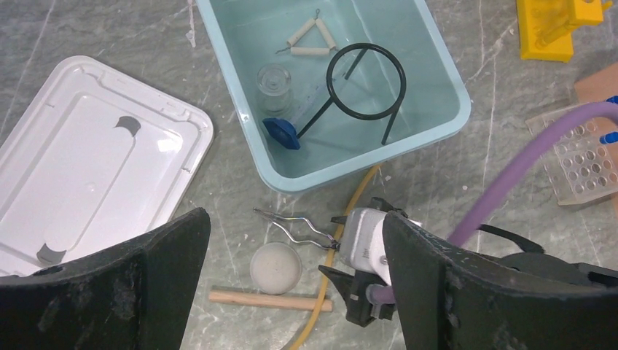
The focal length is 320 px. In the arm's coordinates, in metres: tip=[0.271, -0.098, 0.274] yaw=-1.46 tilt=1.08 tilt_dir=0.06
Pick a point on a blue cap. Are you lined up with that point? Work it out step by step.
Blue cap: at (281, 133)
Where the gripper would land if lowered vertically: (282, 228)
Offset right in the image ≈ -0.005 m
Offset up in the image ≈ 0.116 m
Image right, in the arm's axes = (cos(yaw), sin(yaw)) = (cos(-1.46), sin(-1.46)) = (0.111, -0.994)
Image up, in the arm's axes = (-sin(yaw), cos(yaw)) = (0.994, 0.111)
Move = offset right × image right + offset up × image up = -0.005 × (0.111, -0.994) + 0.116 × (0.994, 0.111) = (0.115, 0.018) m
New position = tip + move = (0.271, -0.098) + (0.115, 0.018) = (0.386, -0.080) m
Distance to move = √(0.115² + 0.018²) = 0.116 m
Lined up (within 0.02 m)? 0.116 ≥ 0.02, so no
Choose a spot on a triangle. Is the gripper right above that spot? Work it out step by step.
Triangle: at (312, 50)
Where the gripper would land if lowered vertically: (282, 228)
Offset right in the image ≈ 0.034 m
Offset up in the image ≈ 0.247 m
Image right, in the arm's axes = (cos(yaw), sin(yaw)) = (cos(-1.46), sin(-1.46)) = (0.111, -0.994)
Image up, in the arm's axes = (-sin(yaw), cos(yaw)) = (0.994, 0.111)
Move = offset right × image right + offset up × image up = 0.034 × (0.111, -0.994) + 0.247 × (0.994, 0.111) = (0.249, -0.006) m
New position = tip + move = (0.271, -0.098) + (0.249, -0.006) = (0.520, -0.104) m
Distance to move = √(0.249² + (-0.006)²) = 0.249 m
Lined up (within 0.02 m)? 0.249 ≥ 0.02, so no
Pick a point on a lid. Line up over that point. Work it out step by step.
Lid: at (95, 160)
Where the gripper would land if lowered vertically: (282, 228)
Offset right in the image ≈ -0.241 m
Offset up in the image ≈ 0.081 m
Image right, in the arm's axes = (cos(yaw), sin(yaw)) = (cos(-1.46), sin(-1.46)) = (0.111, -0.994)
Image up, in the arm's axes = (-sin(yaw), cos(yaw)) = (0.994, 0.111)
Move = offset right × image right + offset up × image up = -0.241 × (0.111, -0.994) + 0.081 × (0.994, 0.111) = (0.054, 0.249) m
New position = tip + move = (0.271, -0.098) + (0.054, 0.249) = (0.325, 0.151) m
Distance to move = √(0.054² + 0.249²) = 0.255 m
Lined up already (within 0.02 m)? 0.255 ≥ 0.02, so no
